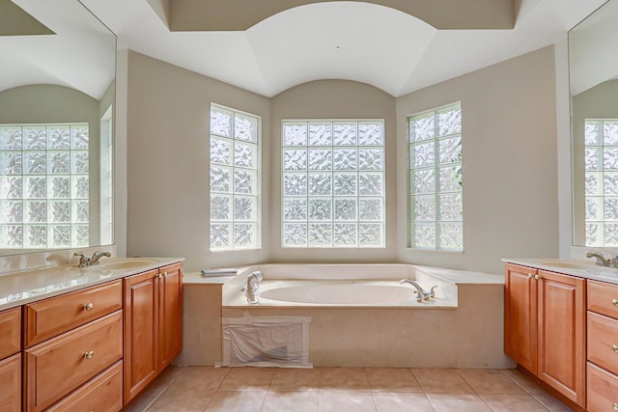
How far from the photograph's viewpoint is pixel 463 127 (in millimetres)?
3230

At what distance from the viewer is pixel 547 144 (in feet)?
8.91

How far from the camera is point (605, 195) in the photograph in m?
2.17

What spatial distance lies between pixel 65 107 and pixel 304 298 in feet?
7.71

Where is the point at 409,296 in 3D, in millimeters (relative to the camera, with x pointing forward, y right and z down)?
(3127, 910, 818)

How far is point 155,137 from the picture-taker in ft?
9.52

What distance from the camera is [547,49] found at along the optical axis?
2705 millimetres

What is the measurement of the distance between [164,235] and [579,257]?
3.12 m

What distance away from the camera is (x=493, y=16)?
251cm

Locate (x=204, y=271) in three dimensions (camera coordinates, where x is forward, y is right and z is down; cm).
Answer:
(288, -87, 55)

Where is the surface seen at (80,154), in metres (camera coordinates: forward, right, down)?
(2.13, -1.40, -0.31)

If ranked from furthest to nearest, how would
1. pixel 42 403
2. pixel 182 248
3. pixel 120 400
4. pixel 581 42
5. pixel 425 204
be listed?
pixel 425 204
pixel 182 248
pixel 581 42
pixel 120 400
pixel 42 403

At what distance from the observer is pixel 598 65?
7.34ft

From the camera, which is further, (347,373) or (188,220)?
(188,220)

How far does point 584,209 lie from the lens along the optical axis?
2.33m

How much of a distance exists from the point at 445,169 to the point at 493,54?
106 cm

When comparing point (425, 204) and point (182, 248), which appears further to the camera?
point (425, 204)

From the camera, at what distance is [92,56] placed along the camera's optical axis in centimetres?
231

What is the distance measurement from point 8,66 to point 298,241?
2.73 meters

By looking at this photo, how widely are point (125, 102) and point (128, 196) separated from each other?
0.74 metres

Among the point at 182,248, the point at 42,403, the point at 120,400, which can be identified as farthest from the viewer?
the point at 182,248

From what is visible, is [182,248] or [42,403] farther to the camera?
[182,248]

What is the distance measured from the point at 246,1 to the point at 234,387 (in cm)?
269
